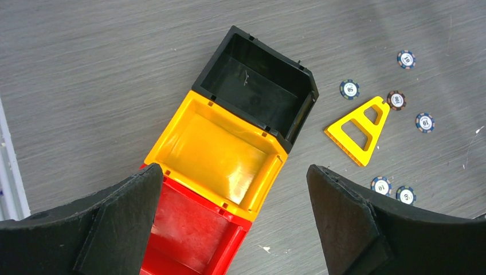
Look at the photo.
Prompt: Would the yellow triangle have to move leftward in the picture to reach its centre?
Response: yes

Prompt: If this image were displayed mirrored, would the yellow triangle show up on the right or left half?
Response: left

